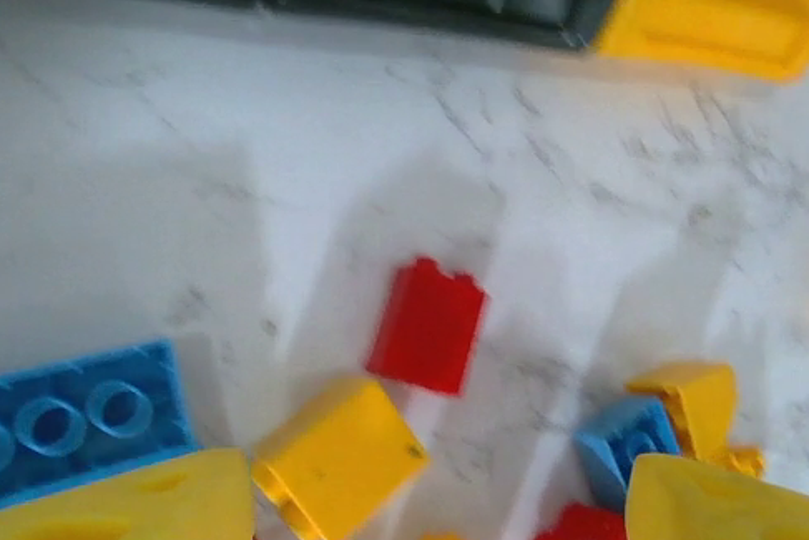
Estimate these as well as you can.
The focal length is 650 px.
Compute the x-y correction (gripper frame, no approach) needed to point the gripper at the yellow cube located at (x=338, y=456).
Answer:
1.2 inches left, 2.4 inches down
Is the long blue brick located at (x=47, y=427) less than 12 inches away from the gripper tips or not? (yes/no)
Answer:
yes
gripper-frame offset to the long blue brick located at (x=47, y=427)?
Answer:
3.9 inches left, 1.6 inches down, 2.1 inches forward
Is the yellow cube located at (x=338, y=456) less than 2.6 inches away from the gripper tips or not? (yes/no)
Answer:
no
